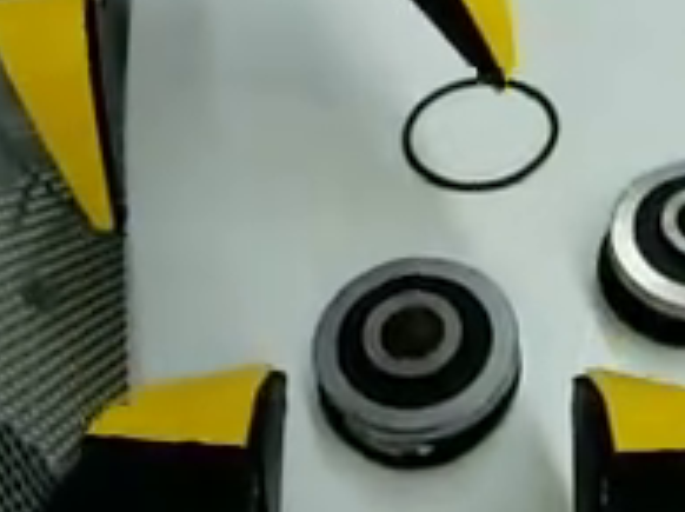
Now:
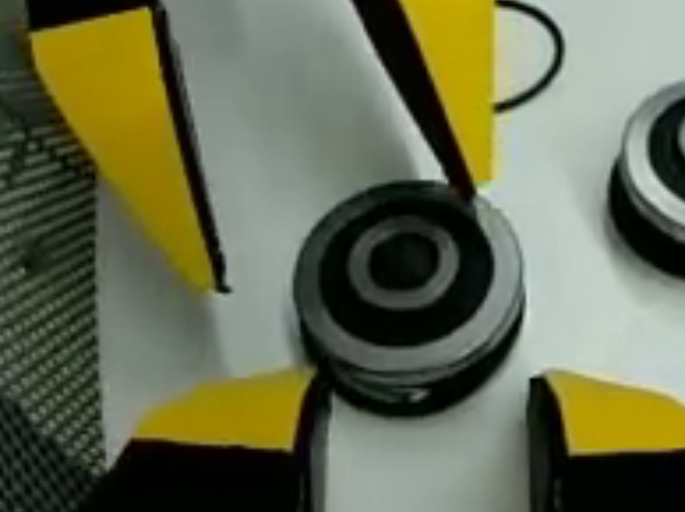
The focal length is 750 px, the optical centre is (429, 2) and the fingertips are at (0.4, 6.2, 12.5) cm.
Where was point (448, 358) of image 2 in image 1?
[453, 418]
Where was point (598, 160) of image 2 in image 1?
[588, 236]
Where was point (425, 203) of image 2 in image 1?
[430, 278]
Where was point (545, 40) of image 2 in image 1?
[540, 117]
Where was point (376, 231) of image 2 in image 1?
[387, 305]
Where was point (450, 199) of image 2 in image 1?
[451, 275]
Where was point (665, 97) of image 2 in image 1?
[649, 180]
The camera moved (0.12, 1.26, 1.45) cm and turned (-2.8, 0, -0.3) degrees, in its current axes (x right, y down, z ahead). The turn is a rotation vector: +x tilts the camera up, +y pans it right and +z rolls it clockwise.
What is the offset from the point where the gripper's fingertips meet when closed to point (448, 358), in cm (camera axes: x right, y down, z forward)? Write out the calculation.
Match in image 1: (453, 418)
Lens distortion: too large to triangulate
Estimated depth ≈ 11.5 cm
Right of the camera ≈ 0.3 cm
Down from the camera ≈ 5.9 cm
Offset = (right, down, depth) − fingertips = (0.3, 5.9, 11.5) − (0.4, 6.2, 12.5) = (-0.1, -0.3, -1.0) cm
Between the fingers? yes
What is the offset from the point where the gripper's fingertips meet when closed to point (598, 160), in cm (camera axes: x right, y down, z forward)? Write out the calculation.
Match in image 1: (588, 236)
Lens distortion: too large to triangulate
Estimated depth ≈ 16.1 cm
Right of the camera ≈ 3.8 cm
Down from the camera ≈ 3.5 cm
Offset = (right, down, depth) − fingertips = (3.8, 3.5, 16.1) − (0.4, 6.2, 12.5) = (3.4, -2.7, 3.6) cm
Between the fingers? no
